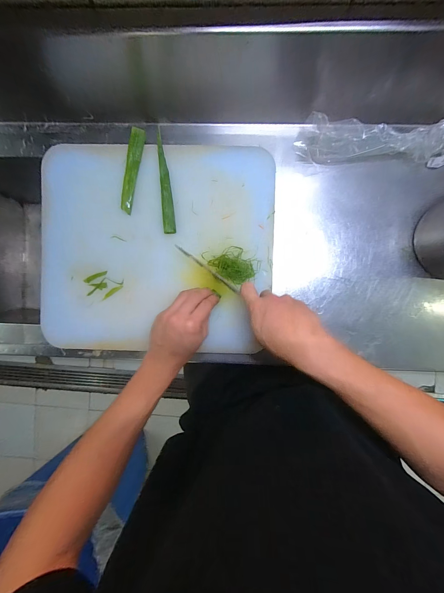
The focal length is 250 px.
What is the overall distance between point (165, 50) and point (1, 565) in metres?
0.680

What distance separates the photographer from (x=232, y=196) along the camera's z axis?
16.13 inches

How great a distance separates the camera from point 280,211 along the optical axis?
0.443 meters

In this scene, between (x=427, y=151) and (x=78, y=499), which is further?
(x=427, y=151)

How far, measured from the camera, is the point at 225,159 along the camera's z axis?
0.411m

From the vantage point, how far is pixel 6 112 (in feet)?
2.257

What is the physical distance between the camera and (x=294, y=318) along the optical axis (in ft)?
0.997

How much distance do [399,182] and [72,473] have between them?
63.6 cm

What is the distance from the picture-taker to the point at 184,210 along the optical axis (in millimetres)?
411

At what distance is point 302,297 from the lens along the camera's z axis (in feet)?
1.463

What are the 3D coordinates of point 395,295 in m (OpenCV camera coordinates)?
(0.306, -0.002, 0.440)

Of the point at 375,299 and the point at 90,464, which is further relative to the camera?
the point at 375,299

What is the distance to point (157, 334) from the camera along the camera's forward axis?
352 millimetres

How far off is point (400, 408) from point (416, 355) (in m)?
0.260

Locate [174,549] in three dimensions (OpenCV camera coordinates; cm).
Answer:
(-6.2, 33.1, 32.7)

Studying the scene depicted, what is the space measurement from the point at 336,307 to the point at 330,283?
0.044 meters

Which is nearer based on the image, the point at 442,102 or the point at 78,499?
the point at 78,499

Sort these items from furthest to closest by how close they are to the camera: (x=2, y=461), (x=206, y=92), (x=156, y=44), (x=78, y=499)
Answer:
(x=2, y=461) > (x=206, y=92) > (x=156, y=44) > (x=78, y=499)

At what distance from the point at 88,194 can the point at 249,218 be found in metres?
0.267

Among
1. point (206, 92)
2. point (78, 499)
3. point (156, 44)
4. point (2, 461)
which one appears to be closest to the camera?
point (78, 499)

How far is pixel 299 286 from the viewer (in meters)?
0.446

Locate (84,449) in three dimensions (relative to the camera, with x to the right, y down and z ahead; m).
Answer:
(-0.162, 0.180, 0.293)

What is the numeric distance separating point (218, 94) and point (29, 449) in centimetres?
199.4
